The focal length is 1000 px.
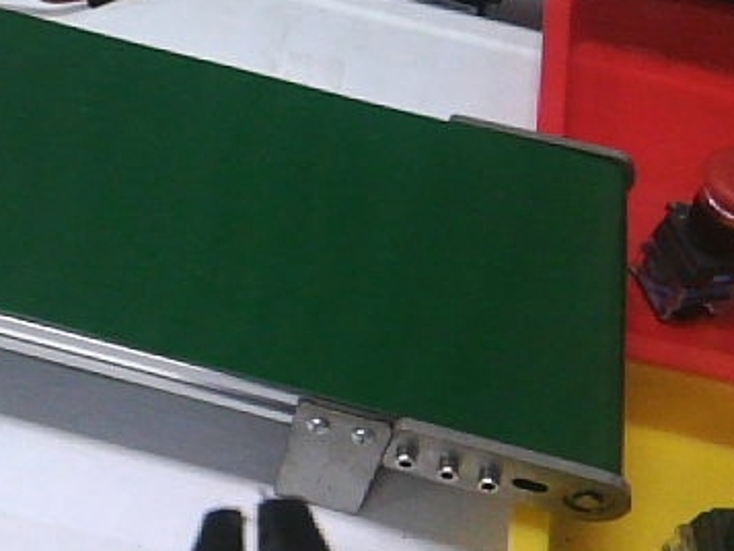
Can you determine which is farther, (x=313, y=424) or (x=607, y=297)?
(x=607, y=297)

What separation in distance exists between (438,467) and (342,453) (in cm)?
3.6

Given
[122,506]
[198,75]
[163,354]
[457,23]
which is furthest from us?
[457,23]

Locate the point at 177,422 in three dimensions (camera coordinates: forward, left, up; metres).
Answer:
(0.406, 0.077, -0.060)

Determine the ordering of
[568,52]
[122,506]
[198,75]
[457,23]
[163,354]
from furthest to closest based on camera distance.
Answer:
[457,23] → [568,52] → [198,75] → [122,506] → [163,354]

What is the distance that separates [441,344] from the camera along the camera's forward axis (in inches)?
14.35

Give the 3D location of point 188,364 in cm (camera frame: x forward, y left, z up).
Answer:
(34.1, 6.1, -3.1)

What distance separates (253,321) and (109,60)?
144mm

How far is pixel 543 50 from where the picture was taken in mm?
537

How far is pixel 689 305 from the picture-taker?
1.540 feet

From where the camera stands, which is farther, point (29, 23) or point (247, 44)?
point (247, 44)

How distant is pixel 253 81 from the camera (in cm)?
43.0

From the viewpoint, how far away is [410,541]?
393 mm

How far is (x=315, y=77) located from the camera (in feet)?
1.77

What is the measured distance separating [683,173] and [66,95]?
0.32 metres

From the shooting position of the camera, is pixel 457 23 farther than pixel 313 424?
Yes

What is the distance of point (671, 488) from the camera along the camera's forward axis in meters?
0.42

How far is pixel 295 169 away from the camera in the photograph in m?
0.40

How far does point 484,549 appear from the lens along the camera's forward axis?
39.7 centimetres

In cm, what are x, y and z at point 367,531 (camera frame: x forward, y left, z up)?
(39.1, 0.0, -10.0)

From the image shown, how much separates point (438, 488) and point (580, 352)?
83 mm

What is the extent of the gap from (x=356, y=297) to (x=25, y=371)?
14.6 cm

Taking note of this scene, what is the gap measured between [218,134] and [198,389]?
115 millimetres
